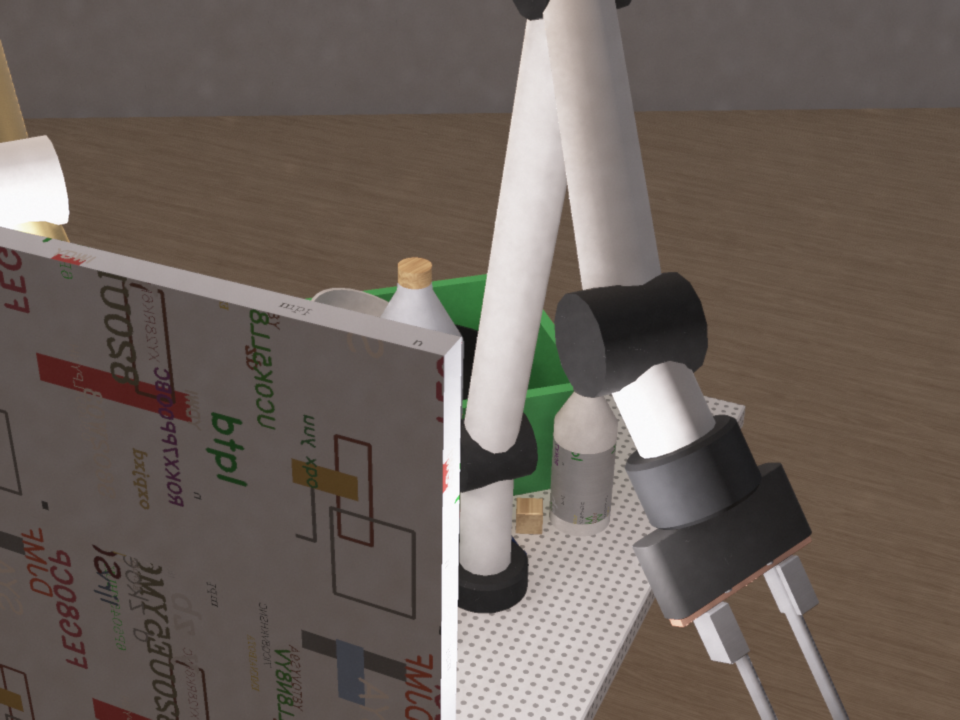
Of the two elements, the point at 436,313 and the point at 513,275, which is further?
the point at 436,313

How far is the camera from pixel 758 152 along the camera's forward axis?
4374 millimetres

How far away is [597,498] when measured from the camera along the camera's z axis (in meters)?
1.432

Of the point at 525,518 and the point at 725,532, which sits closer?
the point at 725,532

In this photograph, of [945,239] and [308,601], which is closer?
[308,601]

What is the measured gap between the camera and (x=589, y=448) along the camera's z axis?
4.585 ft

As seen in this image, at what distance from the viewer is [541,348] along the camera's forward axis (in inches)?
62.42

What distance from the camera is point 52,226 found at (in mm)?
1045

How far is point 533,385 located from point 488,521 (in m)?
0.344

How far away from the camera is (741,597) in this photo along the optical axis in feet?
8.633

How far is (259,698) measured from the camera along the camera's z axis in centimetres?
89.7

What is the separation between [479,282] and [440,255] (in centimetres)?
211.0

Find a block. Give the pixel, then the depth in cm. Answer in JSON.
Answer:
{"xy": [529, 516], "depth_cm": 144.2}

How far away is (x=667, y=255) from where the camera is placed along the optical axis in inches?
148.91

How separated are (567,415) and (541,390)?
0.224 ft

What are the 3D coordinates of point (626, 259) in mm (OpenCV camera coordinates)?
(87, -59, 857)

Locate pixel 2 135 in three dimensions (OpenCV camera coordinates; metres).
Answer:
(-0.346, -0.162, 1.049)

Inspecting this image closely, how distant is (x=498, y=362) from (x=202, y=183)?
3059mm
